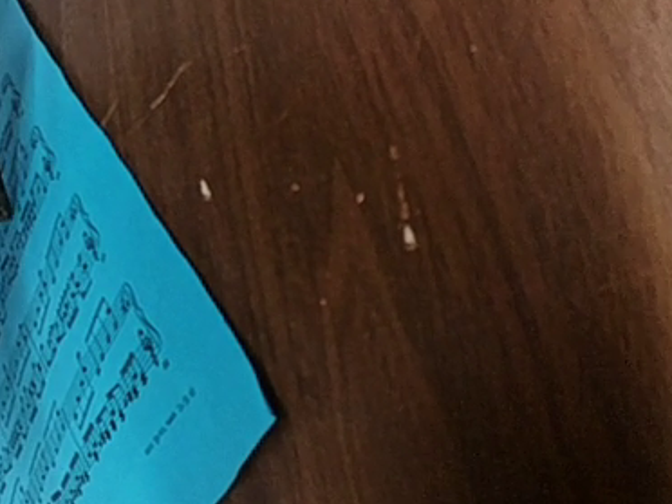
Now find how far the spot at pixel (573, 420) is from the spot at pixel (418, 317). Give it in m. Tell me briefly.
About 0.033 m apart.

Between the spot at pixel (163, 141) and the spot at pixel (573, 420), which is further from where the shot was taken? Answer in a sentence.
My answer is the spot at pixel (163, 141).

Camera-to-spot at pixel (418, 317) range? Give it in m. Tell me briefly.
0.107 m or so.

Between the spot at pixel (582, 436) and the spot at pixel (347, 44), which is nearer the lens? Answer in a sentence.
It's the spot at pixel (582, 436).

What's the depth of the spot at pixel (476, 479) in this frame? Give it in m. Tell me briefly.
Approximately 0.100 m.

What's the z-distance of the spot at pixel (584, 401) from the camera? Give it in m. Answer in a sentence.
The camera is 0.089 m from the spot at pixel (584, 401).

how far the spot at pixel (347, 44) from the spot at pixel (163, 141)
Give it in m. Answer in a sentence.
It comes to 0.059 m.

